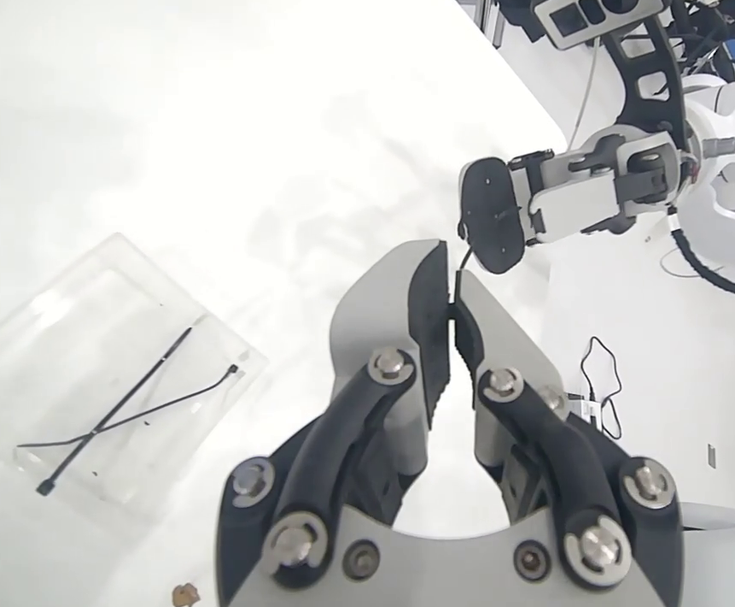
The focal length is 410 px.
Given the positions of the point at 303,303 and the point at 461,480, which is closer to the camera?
the point at 303,303

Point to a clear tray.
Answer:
[223,342]

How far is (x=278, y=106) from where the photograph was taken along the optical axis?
0.981 ft

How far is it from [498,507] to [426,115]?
0.360 metres

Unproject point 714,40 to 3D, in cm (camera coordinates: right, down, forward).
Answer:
(271.5, -209.1, 255.6)

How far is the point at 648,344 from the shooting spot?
2.142 m

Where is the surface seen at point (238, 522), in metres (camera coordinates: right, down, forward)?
(-0.022, 0.037, 0.076)

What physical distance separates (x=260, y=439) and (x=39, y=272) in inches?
5.51

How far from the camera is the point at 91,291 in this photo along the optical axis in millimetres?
228

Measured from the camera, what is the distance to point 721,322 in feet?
9.118

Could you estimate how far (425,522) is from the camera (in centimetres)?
30.6

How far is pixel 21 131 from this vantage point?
22.0cm

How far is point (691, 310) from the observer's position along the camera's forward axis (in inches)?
99.08

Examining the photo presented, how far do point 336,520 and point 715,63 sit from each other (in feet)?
14.706

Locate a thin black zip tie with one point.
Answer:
[458, 283]

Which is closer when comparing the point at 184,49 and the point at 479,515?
the point at 184,49

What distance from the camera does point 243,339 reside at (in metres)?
0.263

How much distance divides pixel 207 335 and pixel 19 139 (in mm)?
132

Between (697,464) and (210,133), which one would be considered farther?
(697,464)
